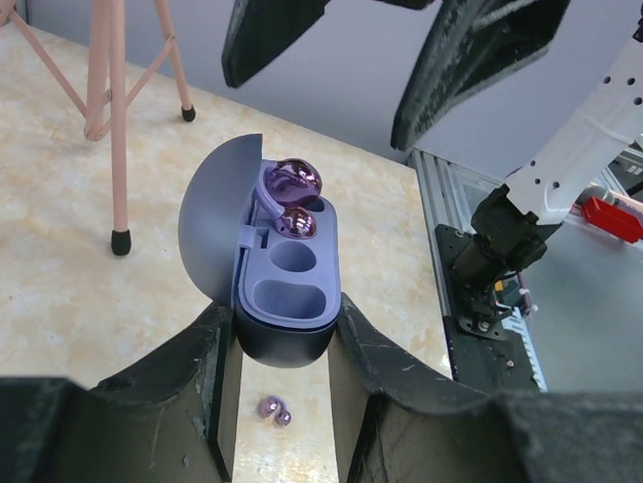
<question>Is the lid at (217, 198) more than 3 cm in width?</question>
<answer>no</answer>
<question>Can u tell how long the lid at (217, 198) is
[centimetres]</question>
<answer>4.6 cm</answer>
